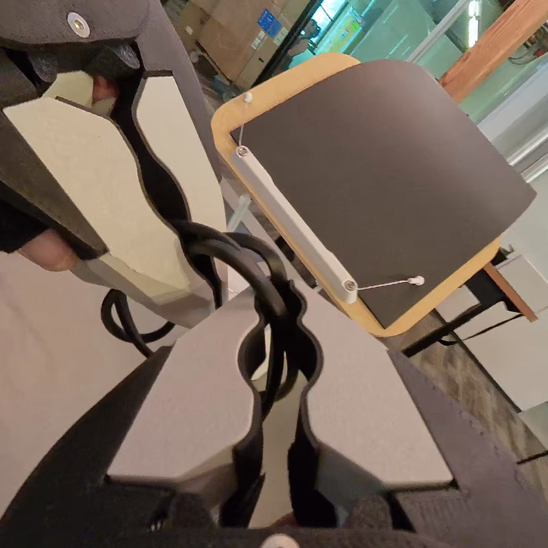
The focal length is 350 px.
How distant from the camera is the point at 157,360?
0.289ft

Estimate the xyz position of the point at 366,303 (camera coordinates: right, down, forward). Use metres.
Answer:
(0.102, 0.036, 0.385)

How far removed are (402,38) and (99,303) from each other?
5260mm

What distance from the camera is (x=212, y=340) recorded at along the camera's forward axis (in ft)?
0.314

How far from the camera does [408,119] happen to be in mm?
497

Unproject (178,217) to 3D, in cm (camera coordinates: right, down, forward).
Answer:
(-3.5, -1.9, 13.5)

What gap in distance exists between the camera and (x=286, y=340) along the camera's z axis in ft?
0.388

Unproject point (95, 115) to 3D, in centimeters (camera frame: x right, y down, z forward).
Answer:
(-5.2, -4.5, 11.0)

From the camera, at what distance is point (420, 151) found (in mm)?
479

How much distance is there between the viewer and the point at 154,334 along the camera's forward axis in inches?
8.81

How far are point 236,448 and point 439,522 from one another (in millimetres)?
37

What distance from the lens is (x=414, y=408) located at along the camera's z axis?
74mm

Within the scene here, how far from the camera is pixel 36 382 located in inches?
10.82

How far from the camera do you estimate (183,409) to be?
0.242ft
